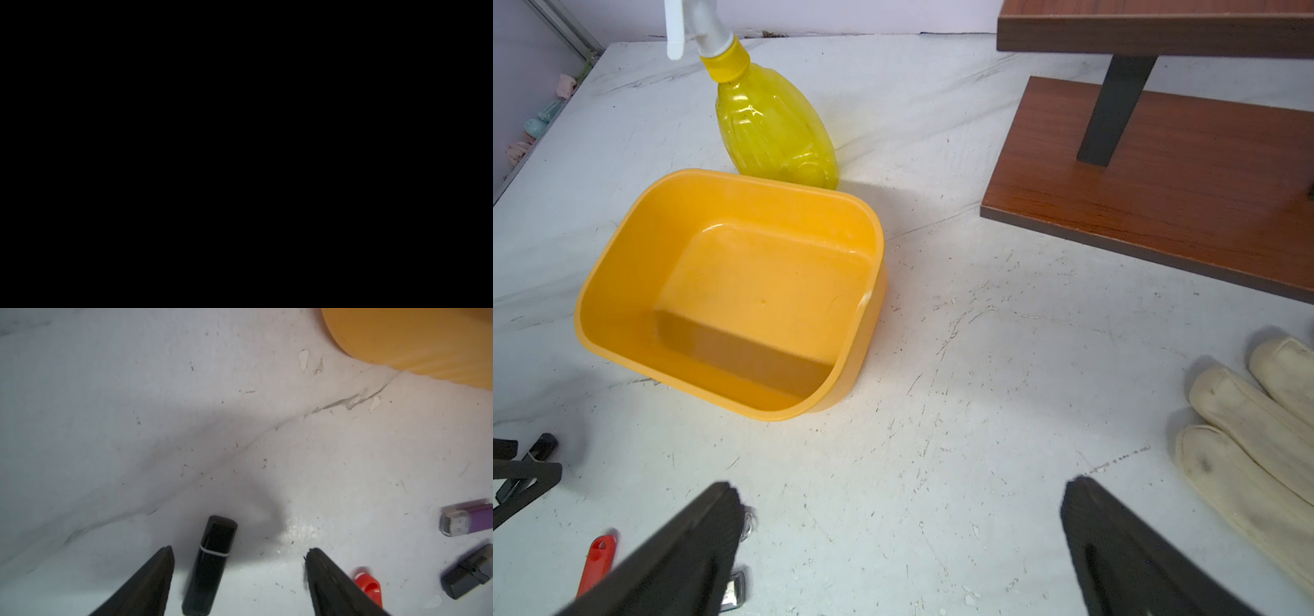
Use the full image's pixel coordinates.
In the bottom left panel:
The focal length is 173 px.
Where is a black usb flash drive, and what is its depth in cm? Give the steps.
Location: (210, 564)
Endpoints: (194, 563), (223, 572)
Apparent size = sqrt((223 - 194)^2 + (572 - 563)^2) = 30 px
Real size: about 1.7 cm
Depth = focal length * real size / apparent size = 173 * 1.7 / 30 = 9.8 cm
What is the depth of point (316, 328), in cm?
10.1
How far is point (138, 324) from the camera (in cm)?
8.7
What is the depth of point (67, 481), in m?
0.089
